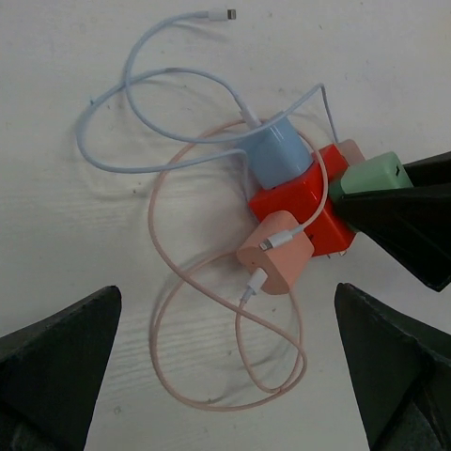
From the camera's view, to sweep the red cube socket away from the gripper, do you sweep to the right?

Yes.

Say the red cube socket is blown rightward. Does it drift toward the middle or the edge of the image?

The edge.

